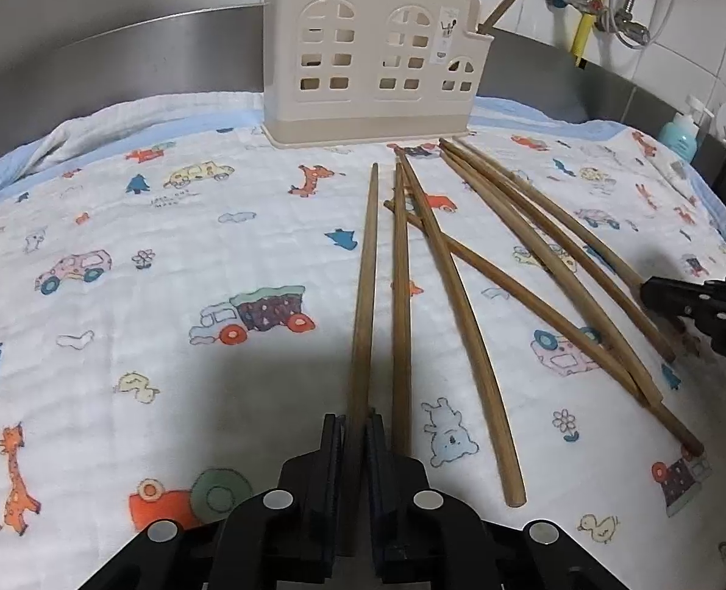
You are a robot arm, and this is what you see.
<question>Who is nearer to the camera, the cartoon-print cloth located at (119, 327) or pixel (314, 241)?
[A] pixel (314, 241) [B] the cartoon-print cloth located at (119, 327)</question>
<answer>[B] the cartoon-print cloth located at (119, 327)</answer>
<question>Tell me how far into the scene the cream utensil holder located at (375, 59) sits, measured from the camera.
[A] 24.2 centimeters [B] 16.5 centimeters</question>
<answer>[A] 24.2 centimeters</answer>
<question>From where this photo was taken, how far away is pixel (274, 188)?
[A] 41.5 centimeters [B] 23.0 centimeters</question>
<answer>[B] 23.0 centimeters</answer>
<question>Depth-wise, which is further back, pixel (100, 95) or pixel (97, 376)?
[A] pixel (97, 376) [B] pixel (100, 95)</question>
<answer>[B] pixel (100, 95)</answer>
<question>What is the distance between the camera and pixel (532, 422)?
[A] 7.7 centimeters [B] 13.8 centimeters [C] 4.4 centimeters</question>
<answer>[B] 13.8 centimeters</answer>
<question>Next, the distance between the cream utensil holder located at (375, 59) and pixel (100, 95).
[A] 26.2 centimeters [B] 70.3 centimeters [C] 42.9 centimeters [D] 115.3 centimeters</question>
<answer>[A] 26.2 centimeters</answer>
